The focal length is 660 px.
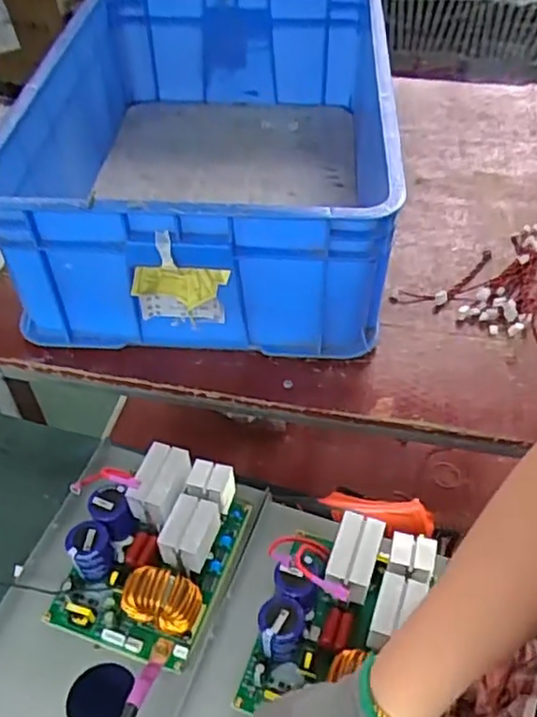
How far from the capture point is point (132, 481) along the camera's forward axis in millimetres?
517

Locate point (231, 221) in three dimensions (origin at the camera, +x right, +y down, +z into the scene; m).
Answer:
(-0.035, -0.126, 0.608)

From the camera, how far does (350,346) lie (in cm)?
74.2

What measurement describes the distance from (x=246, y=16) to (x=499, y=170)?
44.8 cm

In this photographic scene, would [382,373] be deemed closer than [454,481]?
Yes

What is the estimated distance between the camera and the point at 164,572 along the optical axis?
1.625ft

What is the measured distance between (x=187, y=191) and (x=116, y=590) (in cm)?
60.2

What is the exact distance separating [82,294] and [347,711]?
1.584 ft

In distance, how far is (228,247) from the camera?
24.62 inches

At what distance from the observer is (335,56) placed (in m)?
1.053

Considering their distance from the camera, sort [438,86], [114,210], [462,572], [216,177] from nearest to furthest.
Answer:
[462,572] < [114,210] < [216,177] < [438,86]

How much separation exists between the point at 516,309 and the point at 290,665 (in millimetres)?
498

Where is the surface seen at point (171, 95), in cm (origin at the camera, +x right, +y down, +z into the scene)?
(-16.3, -44.3, 111.6)

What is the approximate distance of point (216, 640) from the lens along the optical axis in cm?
50.8

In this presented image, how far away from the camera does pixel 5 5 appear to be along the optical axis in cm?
209.5

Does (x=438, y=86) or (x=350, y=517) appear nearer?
(x=350, y=517)

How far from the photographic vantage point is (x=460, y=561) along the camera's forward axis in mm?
380

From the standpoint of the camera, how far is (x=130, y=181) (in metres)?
0.913

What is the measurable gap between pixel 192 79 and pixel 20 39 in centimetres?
145.6

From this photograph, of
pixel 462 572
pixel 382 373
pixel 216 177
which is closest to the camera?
pixel 462 572

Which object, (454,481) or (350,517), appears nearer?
(350,517)

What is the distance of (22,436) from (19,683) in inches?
12.22

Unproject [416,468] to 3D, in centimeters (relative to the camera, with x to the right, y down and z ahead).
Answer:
(26.1, 19.4, 115.3)
